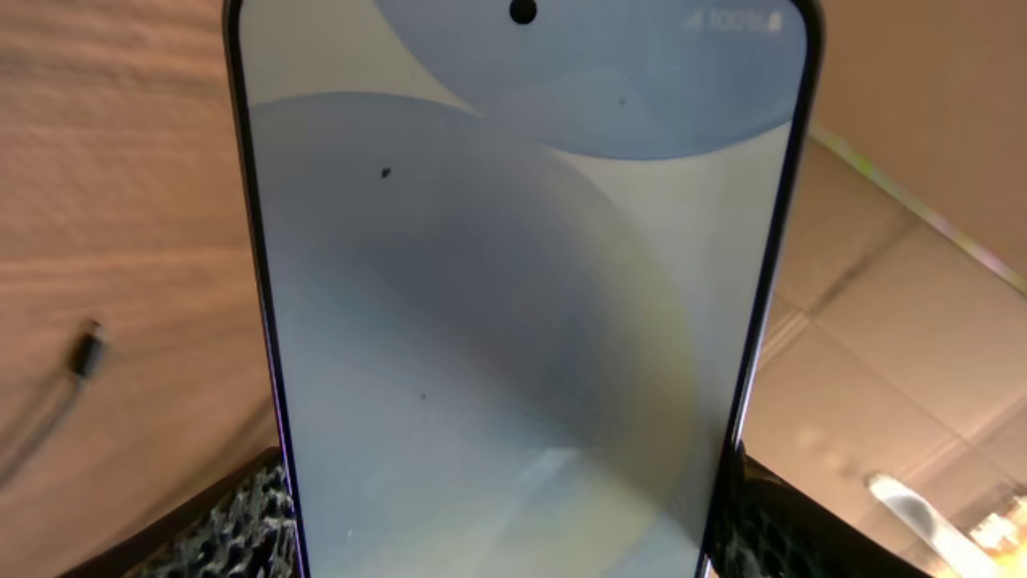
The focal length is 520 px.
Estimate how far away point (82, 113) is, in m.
0.181
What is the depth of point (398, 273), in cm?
7.8
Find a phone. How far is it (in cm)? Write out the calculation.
Pixel: (522, 154)
Endpoints: (260, 288), (771, 288)
Size in pixels = 771 - 260 = 511 px
True size: about 7.7 cm
Depth = focal length * true size / size in pixels = 520 * 7.7 / 511 = 7.8 cm
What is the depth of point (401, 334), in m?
0.081
